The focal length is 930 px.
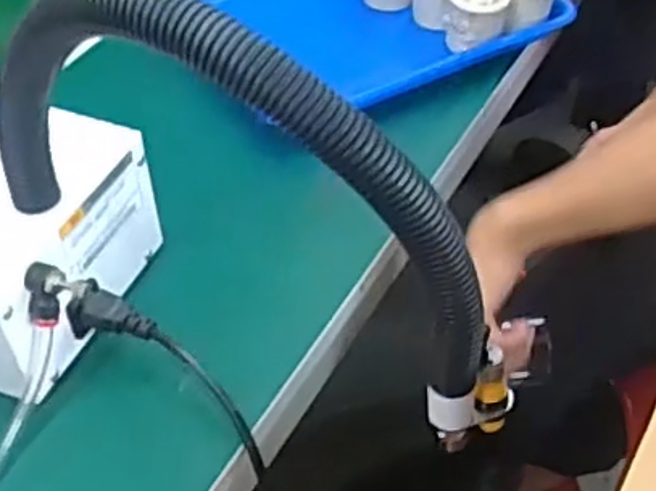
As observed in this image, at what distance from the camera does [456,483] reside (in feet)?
3.91

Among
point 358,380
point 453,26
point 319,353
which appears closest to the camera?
point 319,353

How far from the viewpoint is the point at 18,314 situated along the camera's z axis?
0.56 m

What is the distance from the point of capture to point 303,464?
47.77 inches

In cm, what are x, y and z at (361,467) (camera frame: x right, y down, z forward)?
(4.5, 29.4, 121.3)

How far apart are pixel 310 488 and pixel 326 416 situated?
0.315 ft

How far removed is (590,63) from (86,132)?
1.03 meters

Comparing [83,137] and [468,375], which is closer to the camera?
[468,375]

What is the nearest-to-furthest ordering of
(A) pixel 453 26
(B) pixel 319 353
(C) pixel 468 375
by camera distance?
(C) pixel 468 375, (B) pixel 319 353, (A) pixel 453 26

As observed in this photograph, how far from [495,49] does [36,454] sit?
0.53 m

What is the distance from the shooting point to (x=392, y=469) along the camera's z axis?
121.0cm

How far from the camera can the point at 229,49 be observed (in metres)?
0.44

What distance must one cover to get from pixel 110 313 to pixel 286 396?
124mm

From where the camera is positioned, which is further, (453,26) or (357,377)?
(357,377)

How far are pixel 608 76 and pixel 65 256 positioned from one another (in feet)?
3.51

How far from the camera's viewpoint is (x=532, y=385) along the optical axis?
3.808 ft

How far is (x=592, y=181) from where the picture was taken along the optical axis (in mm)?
644

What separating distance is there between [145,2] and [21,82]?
4.38 inches

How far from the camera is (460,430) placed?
21.58 inches

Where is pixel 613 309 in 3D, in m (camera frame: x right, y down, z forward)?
(0.342, 0.077, 1.081)

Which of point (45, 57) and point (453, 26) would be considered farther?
point (453, 26)

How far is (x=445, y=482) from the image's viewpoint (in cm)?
119.4

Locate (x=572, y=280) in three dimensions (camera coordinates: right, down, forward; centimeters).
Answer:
(30.3, 4.4, 112.1)
